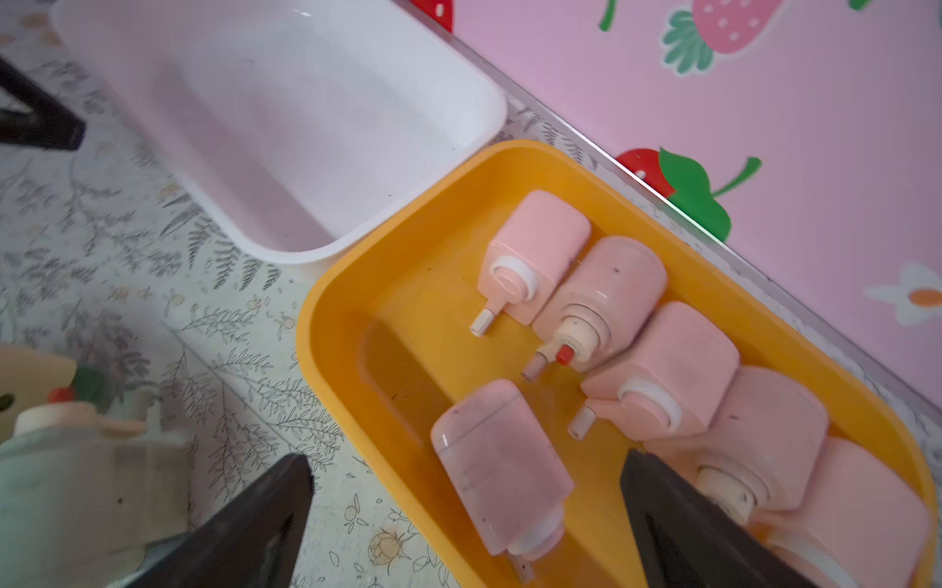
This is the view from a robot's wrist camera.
Find the depth of the yellow bin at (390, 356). (Unit: m)
Answer:
0.260 m.
How far to the left or right of where the gripper is pointing is the yellow bin? (Unit: m)
Answer:
Left: 0.060 m.
